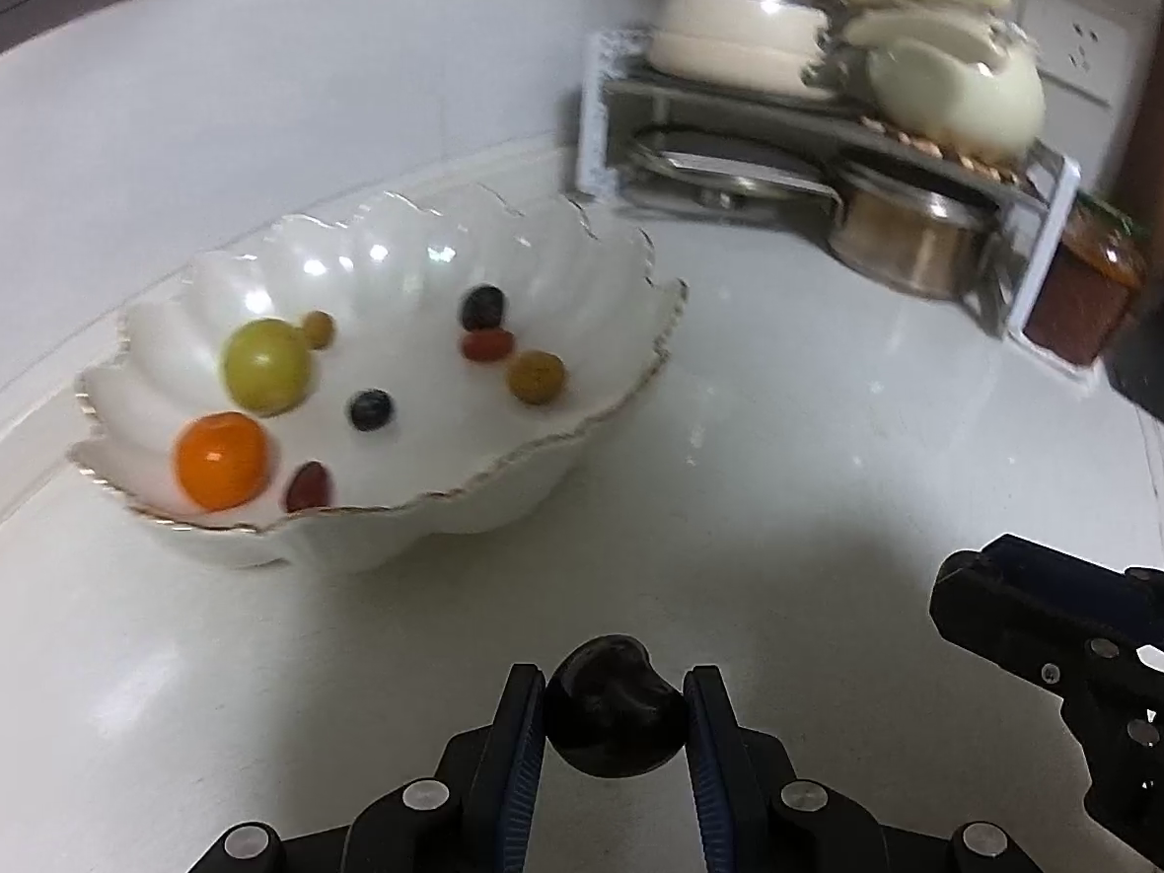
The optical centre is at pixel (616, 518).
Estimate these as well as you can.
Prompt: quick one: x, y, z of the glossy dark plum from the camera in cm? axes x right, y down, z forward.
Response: (0.0, 3.5, 11.0)

